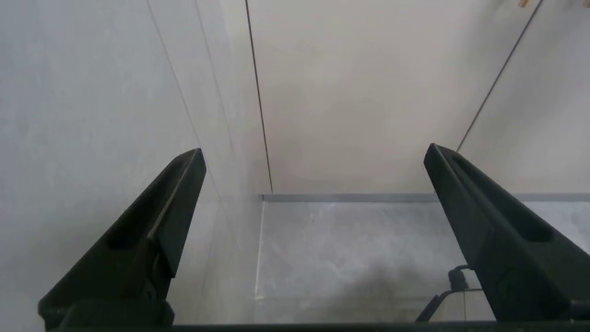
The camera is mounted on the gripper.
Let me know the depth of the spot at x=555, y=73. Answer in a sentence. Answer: The camera sees the spot at x=555, y=73 at a depth of 47.4 centimeters.
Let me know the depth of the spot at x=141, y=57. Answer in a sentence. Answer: The camera sees the spot at x=141, y=57 at a depth of 18.3 centimeters.
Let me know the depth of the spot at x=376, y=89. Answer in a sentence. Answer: The camera sees the spot at x=376, y=89 at a depth of 48.5 centimeters.
